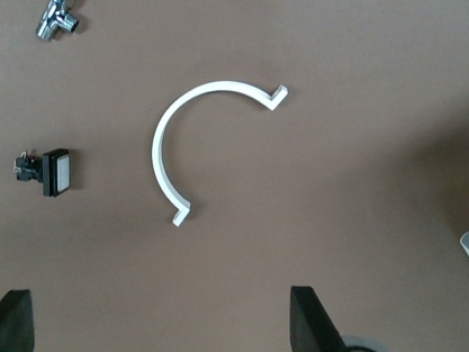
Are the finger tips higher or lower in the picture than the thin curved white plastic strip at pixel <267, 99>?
lower
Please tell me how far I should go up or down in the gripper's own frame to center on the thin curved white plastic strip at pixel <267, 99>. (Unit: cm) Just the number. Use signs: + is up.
7.0
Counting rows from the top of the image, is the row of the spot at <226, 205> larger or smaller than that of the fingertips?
smaller
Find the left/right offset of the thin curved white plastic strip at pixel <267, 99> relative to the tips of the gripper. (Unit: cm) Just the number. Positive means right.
9.1
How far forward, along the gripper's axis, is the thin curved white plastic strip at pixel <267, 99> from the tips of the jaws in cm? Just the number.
31.2
